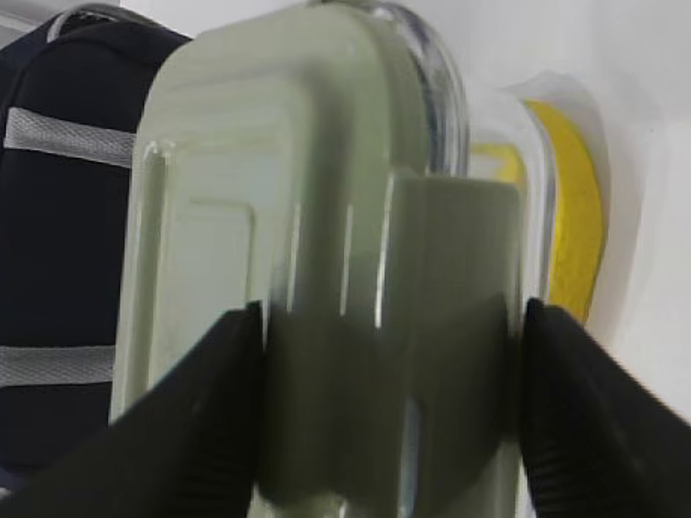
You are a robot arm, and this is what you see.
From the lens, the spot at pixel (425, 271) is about 107 mm away.
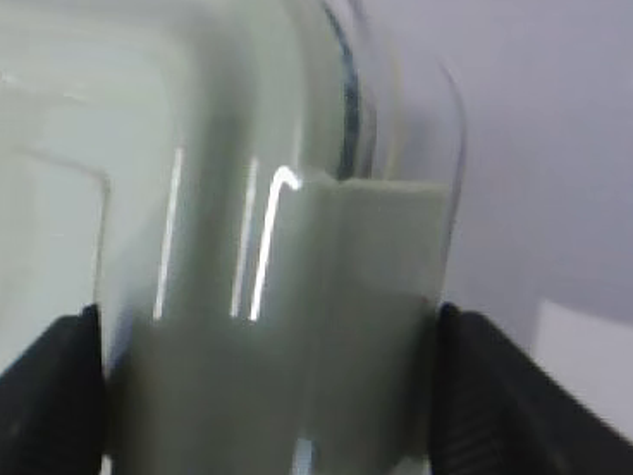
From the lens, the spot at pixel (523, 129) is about 149 mm away.
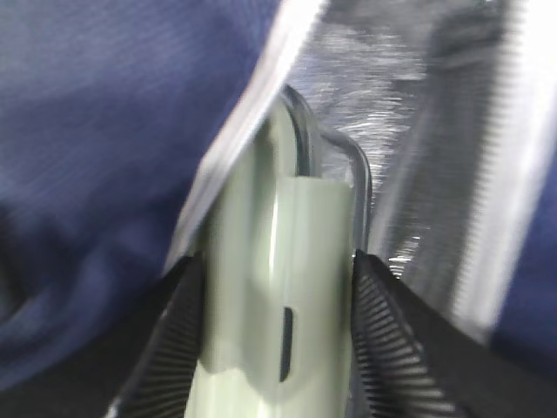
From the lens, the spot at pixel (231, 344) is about 102 mm away.
